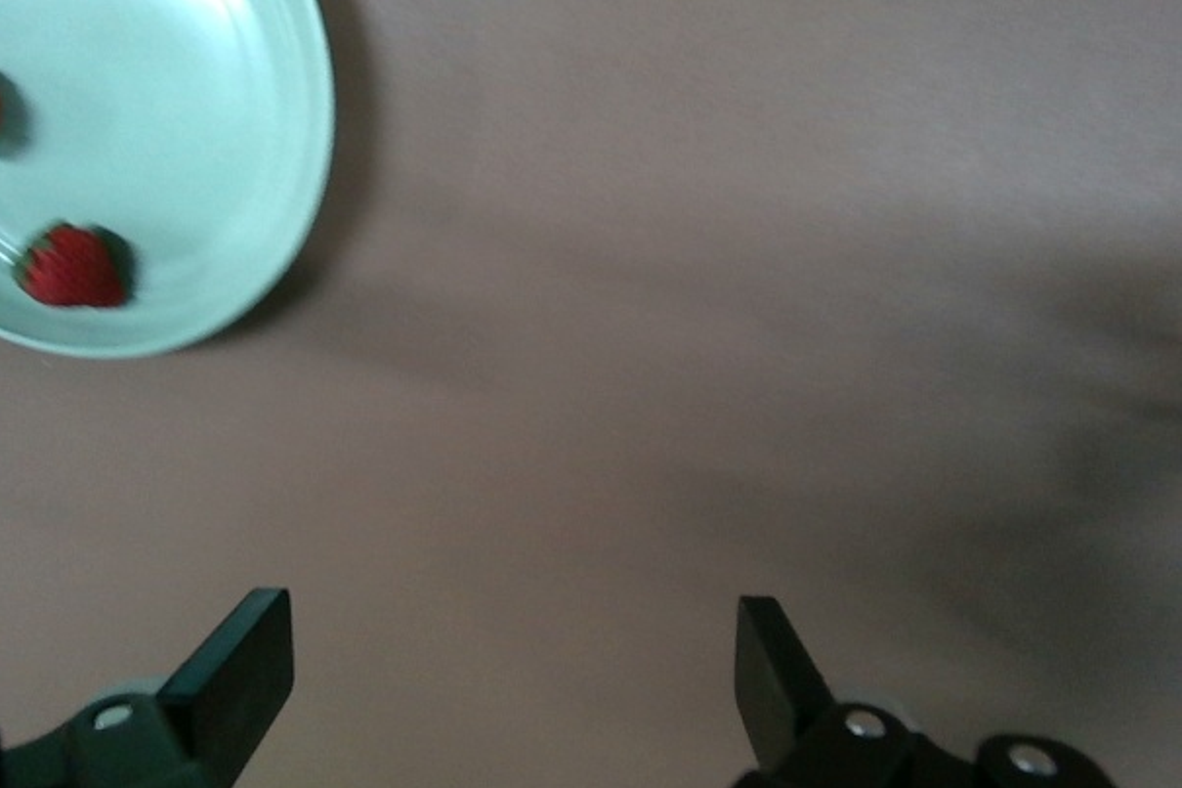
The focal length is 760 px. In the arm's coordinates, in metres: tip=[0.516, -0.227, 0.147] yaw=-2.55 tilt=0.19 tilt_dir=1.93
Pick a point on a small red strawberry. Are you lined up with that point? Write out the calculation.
Small red strawberry: at (73, 264)
Where the gripper would land: (553, 401)
Error right in the picture ≈ -0.172 m
Error up in the picture ≈ 0.064 m
Picture right, in the arm's axes = (cos(yaw), sin(yaw)) = (cos(-2.55), sin(-2.55)) = (-0.830, -0.558)
Picture up, in the arm's axes = (-sin(yaw), cos(yaw)) = (0.558, -0.830)
Move = error right × picture right + error up × picture up = -0.172 × (-0.830, -0.558) + 0.064 × (0.558, -0.830) = (0.178, 0.043) m
Target = tip + move = (0.516, -0.227) + (0.178, 0.043) = (0.694, -0.184) m
Length of the move = √(0.178² + 0.043²) = 0.183 m
Lined up (within 0.02 m)? 0.183 ≥ 0.02, so no
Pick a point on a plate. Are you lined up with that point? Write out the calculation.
Plate: at (137, 8)
Where the gripper would land: (553, 401)
Error right in the picture ≈ -0.145 m
Error up in the picture ≈ 0.152 m
Picture right, in the arm's axes = (cos(yaw), sin(yaw)) = (cos(-2.55), sin(-2.55)) = (-0.830, -0.558)
Picture up, in the arm's axes = (-sin(yaw), cos(yaw)) = (0.558, -0.830)
Move = error right × picture right + error up × picture up = -0.145 × (-0.830, -0.558) + 0.152 × (0.558, -0.830) = (0.205, -0.045) m
Target = tip + move = (0.516, -0.227) + (0.205, -0.045) = (0.721, -0.272) m
Length of the move = √(0.205² + (-0.045)²) = 0.210 m
Lined up (within 0.02 m)? 0.210 ≥ 0.02, so no
